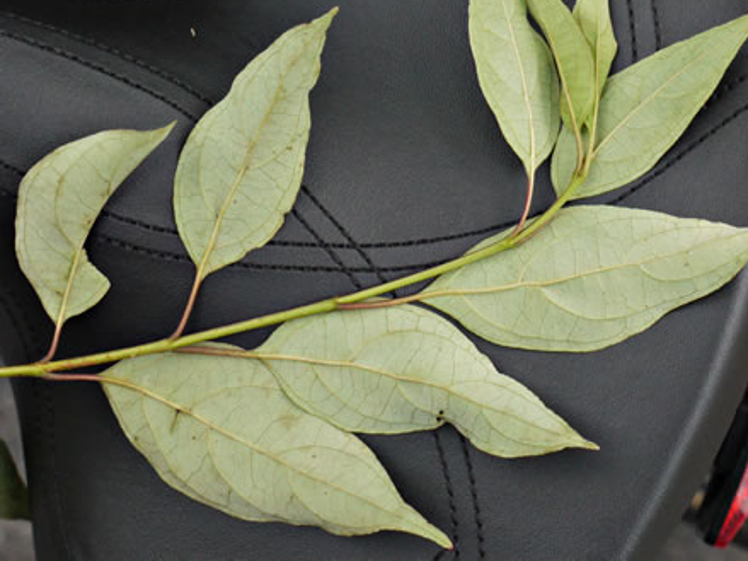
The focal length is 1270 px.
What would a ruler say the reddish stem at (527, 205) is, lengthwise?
Roughly 0.7 inches at its longest.
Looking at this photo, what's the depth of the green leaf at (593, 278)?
Maybe 14.6 inches.
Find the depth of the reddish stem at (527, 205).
The depth is 14.9 inches.
